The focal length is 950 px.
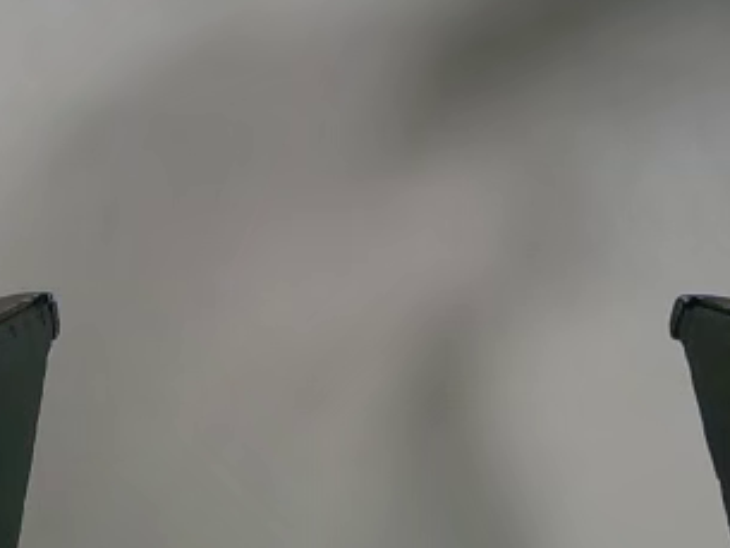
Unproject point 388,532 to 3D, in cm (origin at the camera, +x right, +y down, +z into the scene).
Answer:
(0.4, 4.1, 15.3)

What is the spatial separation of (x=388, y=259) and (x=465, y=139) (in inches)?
1.62

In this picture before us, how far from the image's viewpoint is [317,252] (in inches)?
7.42

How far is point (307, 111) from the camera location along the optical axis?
0.21m

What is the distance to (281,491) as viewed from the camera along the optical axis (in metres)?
0.15

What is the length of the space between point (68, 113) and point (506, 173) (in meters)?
0.10

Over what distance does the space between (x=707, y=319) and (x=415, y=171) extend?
110mm

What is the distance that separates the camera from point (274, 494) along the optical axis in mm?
154

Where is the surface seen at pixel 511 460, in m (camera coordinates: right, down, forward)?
(0.024, 0.031, 0.162)

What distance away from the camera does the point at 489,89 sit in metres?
0.23

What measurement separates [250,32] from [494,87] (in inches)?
2.40

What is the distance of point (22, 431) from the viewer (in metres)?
0.09

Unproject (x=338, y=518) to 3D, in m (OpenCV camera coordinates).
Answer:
(-0.004, 0.039, 0.153)

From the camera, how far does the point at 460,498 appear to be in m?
0.16

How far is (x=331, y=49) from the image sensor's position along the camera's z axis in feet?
0.75

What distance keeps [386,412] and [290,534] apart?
2.8cm

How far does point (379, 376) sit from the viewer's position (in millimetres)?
171

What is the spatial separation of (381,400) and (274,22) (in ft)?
0.36
